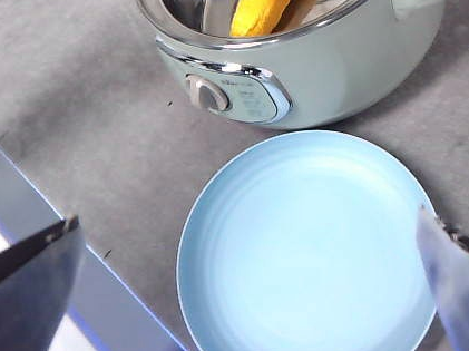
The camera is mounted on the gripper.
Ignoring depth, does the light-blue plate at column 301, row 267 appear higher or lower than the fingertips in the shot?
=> lower
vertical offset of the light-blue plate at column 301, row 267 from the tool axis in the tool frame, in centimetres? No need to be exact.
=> 16 down
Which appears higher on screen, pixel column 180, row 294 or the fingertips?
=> the fingertips
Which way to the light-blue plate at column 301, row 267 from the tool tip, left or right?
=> right
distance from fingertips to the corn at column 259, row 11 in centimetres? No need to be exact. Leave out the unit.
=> 31
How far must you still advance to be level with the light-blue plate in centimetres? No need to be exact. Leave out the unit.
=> 21
